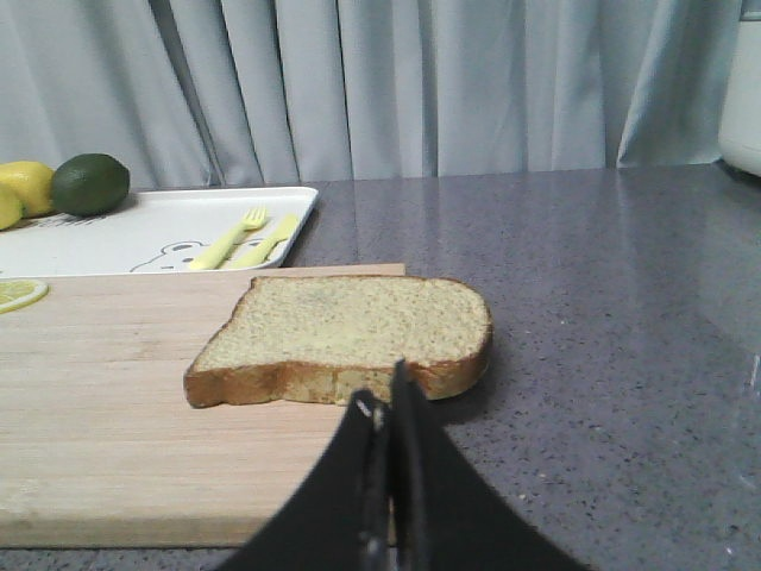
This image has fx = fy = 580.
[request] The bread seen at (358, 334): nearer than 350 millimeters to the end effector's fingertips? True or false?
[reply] true
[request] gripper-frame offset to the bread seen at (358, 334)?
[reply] left 13 millimeters, down 60 millimeters, forward 163 millimeters
